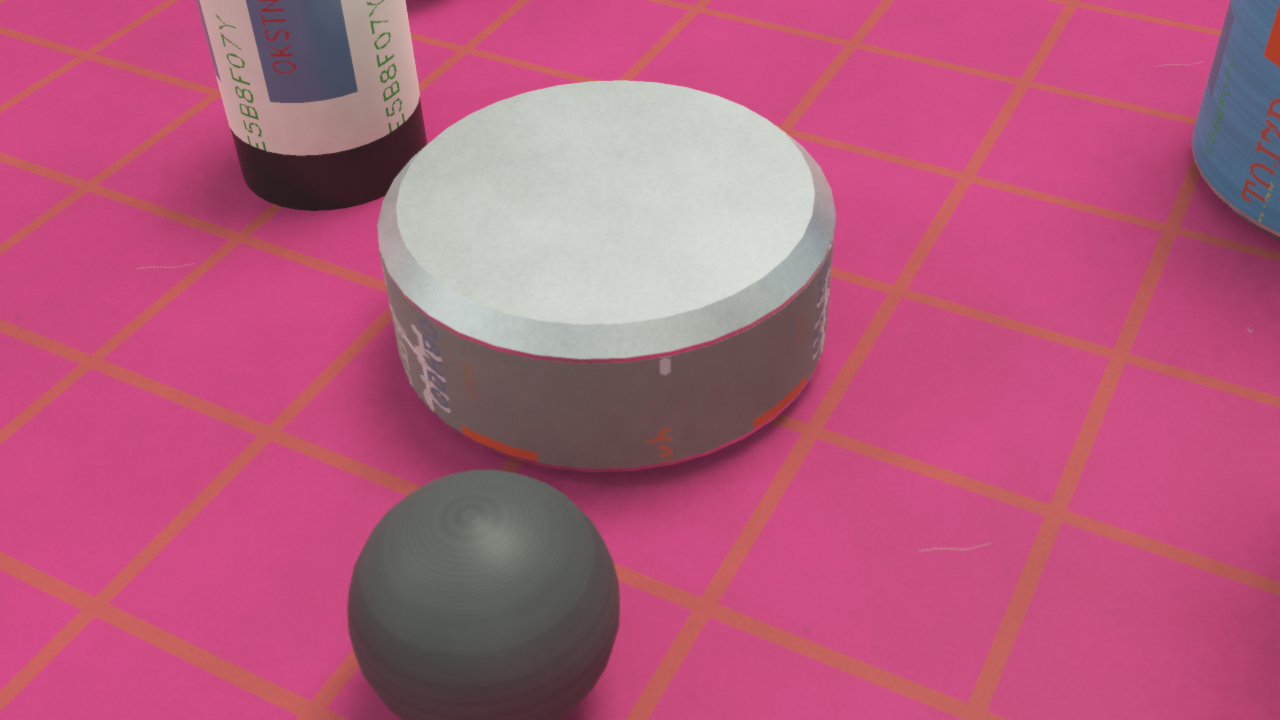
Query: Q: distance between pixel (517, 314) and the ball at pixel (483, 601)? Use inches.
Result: Around 2.4in
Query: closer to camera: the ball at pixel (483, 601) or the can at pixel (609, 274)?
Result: The ball
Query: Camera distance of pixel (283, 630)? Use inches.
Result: Around 8.9in
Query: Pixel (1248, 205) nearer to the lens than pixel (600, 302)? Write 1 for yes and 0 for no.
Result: 0
